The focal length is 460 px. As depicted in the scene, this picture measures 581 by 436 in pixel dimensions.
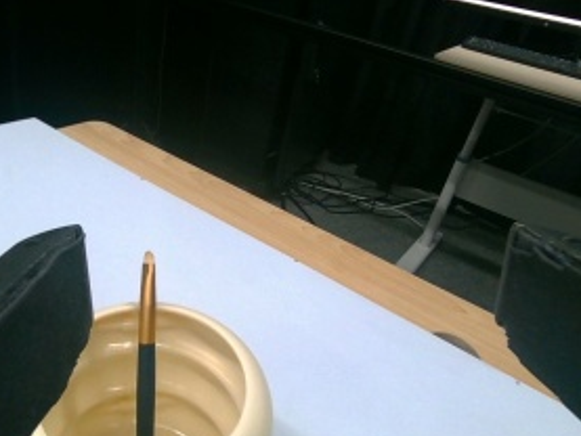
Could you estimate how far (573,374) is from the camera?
77 millimetres

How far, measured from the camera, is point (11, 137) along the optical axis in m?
0.502

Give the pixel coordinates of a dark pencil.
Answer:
[147, 363]

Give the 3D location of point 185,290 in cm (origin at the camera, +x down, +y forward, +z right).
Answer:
(5.8, 36.2, -8.5)

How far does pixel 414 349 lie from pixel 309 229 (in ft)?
0.628

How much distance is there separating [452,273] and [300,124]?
0.806 metres

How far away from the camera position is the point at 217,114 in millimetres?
1661

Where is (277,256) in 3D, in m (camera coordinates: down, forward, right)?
(0.036, 0.426, -0.012)

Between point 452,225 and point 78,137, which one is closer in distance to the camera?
point 78,137

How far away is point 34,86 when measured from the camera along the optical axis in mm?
1105

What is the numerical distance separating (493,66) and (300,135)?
0.804m

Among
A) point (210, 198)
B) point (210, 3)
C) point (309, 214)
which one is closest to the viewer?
point (210, 198)

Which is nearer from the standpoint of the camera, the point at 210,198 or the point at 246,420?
the point at 246,420

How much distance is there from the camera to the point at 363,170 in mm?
2276

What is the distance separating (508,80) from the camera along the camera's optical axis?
986mm

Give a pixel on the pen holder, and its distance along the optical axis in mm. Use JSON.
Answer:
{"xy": [168, 403], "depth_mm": 240}

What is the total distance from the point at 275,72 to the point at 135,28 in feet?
1.529

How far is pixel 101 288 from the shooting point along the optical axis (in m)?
0.343

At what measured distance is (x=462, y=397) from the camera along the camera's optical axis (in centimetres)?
33.8
